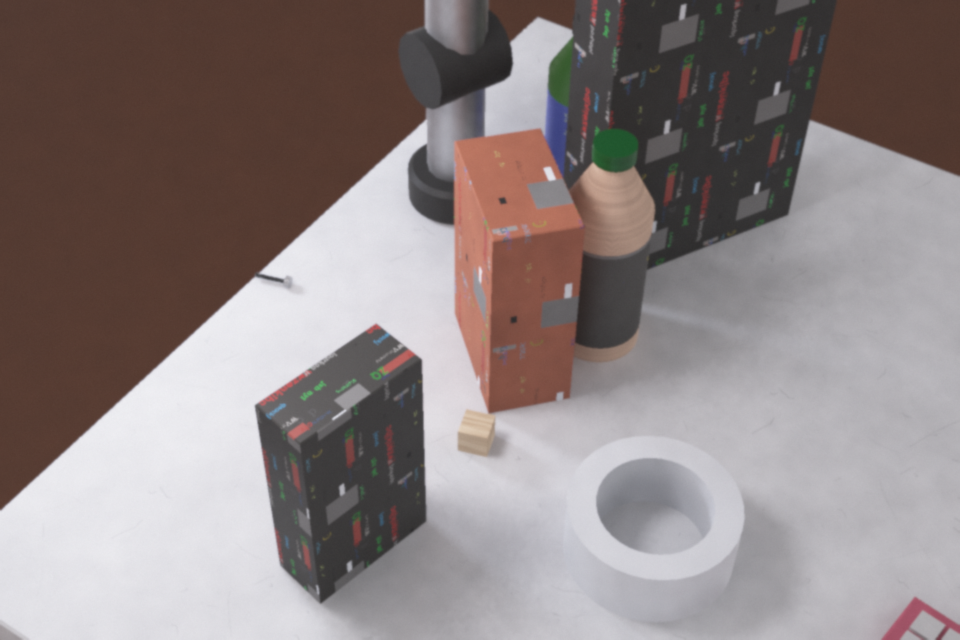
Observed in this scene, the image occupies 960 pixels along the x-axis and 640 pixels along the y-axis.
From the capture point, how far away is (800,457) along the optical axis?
3.261 feet

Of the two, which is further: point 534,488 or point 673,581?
point 534,488

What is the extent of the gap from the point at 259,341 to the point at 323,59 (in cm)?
180.1

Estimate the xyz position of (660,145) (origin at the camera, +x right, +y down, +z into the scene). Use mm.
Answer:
(130, -126, 1027)

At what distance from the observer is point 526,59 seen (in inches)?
51.64

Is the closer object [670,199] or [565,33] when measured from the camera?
[670,199]

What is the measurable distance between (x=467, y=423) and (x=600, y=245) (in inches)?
6.03

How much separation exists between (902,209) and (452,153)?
377 millimetres

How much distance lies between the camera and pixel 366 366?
82.9 cm

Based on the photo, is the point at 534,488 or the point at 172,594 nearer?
the point at 172,594

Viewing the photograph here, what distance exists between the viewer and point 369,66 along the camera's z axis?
276.7cm

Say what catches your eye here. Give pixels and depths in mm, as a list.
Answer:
- block (476,433): 978 mm
- bottle (612,248): 969 mm

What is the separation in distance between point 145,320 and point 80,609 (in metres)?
1.429

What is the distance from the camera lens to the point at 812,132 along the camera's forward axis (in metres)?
1.243

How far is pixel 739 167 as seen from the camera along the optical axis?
3.580ft

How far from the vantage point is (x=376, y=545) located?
91.9cm

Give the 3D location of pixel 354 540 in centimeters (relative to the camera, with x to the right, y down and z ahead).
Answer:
(-7.9, 13.9, 89.4)

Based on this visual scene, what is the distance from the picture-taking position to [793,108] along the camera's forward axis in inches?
42.35
